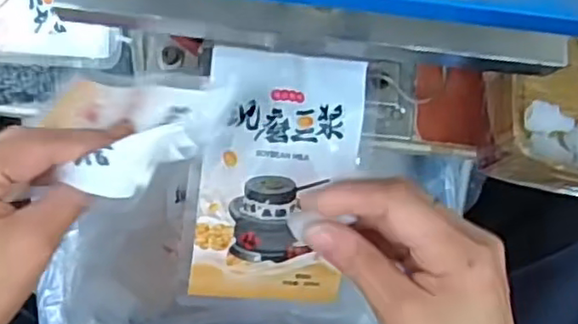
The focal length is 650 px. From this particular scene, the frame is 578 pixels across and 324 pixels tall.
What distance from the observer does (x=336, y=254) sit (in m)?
0.314

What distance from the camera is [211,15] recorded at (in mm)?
300

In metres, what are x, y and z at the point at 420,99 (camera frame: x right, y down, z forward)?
(0.091, -0.043, 0.470)

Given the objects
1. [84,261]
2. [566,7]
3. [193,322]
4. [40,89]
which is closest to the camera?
[566,7]

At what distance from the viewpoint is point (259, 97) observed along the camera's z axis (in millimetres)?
389

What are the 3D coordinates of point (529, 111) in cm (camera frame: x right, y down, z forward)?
(16.0, -3.3, 45.2)

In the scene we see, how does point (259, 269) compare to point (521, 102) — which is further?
point (521, 102)

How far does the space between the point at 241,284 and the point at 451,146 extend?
190 mm

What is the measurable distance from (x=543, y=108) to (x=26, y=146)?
0.330 meters

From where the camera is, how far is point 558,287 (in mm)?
622

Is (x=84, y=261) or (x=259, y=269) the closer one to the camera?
(x=259, y=269)

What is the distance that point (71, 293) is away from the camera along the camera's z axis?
21.49 inches

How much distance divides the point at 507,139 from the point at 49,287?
380 millimetres

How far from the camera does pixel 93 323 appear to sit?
1.786ft

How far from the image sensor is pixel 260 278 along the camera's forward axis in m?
0.395

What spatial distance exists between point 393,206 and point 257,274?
4.97 inches

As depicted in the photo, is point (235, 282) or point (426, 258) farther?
point (235, 282)

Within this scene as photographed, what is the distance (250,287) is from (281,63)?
0.446 feet

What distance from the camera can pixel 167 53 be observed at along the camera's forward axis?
427mm

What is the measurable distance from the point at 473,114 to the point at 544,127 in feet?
0.153

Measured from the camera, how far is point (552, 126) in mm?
455

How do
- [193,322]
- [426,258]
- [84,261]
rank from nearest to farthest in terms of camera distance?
[426,258]
[84,261]
[193,322]

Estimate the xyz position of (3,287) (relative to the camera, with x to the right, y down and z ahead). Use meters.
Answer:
(-0.129, 0.057, 0.285)
